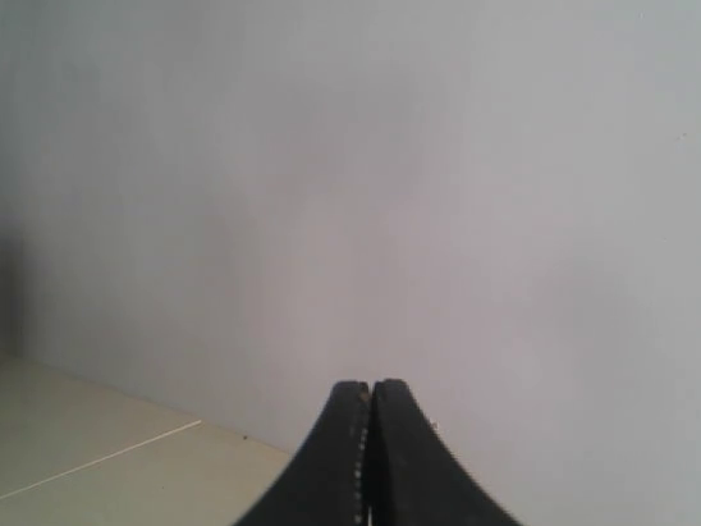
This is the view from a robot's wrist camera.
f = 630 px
Tell me which of the spot at 215,67 and the spot at 96,350 sits nearer to the lens. Format: JSON Answer: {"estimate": "spot at 215,67"}
is the spot at 596,115 nearer to camera compared to the spot at 238,471
Format: JSON Answer: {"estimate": true}
Compute the norm of the vector from the spot at 182,456 to the spot at 596,115. Report lengths in centimetres. No need to be exact. Format: JSON Answer: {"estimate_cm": 79}
Measured from the camera, is the spot at 317,85 farther than the spot at 104,256? Format: JSON Answer: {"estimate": false}
camera to the spot at 182,456 distance pls
Report lengths in centimetres. No need to be exact. Format: JSON Answer: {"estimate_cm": 102}
Measure the spot at 104,256 to the spot at 96,350, straight line. Report lengths in centimetres. No need to be exact. Format: JSON Answer: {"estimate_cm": 21}
